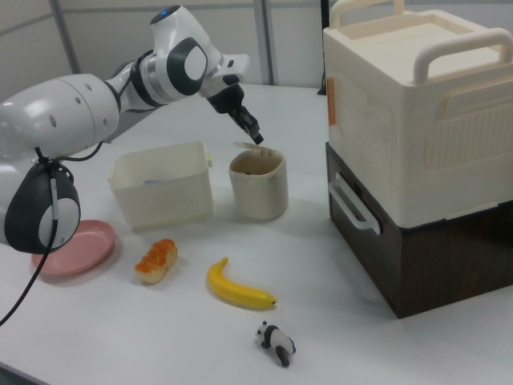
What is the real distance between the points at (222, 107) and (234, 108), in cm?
2.6
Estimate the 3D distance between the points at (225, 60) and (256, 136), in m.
0.201
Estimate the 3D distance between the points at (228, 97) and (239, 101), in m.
0.027
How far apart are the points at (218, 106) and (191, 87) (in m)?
0.139
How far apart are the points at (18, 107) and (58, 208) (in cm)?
14.3
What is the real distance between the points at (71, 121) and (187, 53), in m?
0.295
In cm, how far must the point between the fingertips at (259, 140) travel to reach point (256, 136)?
2.7
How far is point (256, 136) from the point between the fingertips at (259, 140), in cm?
2.8
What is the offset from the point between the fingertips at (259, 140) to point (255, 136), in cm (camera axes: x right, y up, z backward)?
-0.9, 0.6, 2.7
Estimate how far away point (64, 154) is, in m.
0.676
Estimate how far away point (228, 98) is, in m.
1.019
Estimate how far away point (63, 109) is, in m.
0.658
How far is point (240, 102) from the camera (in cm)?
103.6
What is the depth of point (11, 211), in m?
0.591
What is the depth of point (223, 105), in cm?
102.7
